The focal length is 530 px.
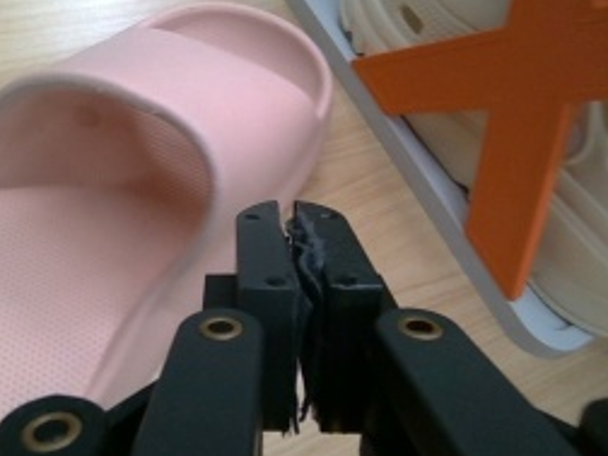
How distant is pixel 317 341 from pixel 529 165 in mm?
166

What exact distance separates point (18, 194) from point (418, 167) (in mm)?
183

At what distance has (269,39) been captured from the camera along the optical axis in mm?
235

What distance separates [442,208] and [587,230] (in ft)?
0.20

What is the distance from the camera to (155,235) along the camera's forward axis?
204 mm

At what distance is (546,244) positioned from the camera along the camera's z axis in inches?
9.65

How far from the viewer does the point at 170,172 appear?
0.21m

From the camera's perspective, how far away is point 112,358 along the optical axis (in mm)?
175

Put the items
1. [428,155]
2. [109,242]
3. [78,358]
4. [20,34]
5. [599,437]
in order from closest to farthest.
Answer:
1. [599,437]
2. [78,358]
3. [109,242]
4. [20,34]
5. [428,155]

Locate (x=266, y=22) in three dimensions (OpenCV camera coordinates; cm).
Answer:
(-1.7, -9.1, 23.4)

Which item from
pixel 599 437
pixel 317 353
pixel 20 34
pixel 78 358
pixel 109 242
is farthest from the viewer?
pixel 20 34

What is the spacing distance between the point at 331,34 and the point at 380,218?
107 millimetres

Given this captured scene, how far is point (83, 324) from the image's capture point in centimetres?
17.8

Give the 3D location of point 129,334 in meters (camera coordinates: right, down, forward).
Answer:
(-0.062, 0.038, 0.180)

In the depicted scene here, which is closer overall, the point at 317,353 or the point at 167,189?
the point at 317,353

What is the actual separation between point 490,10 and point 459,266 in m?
0.12

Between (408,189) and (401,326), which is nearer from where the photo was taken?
(401,326)

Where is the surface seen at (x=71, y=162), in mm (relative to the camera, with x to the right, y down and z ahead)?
(-93, -26, 199)

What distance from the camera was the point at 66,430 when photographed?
0.06 metres

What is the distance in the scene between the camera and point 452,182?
272 mm

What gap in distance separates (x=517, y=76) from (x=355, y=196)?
0.278 feet

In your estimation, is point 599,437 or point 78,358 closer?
point 599,437

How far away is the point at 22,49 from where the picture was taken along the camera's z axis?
8.99 inches
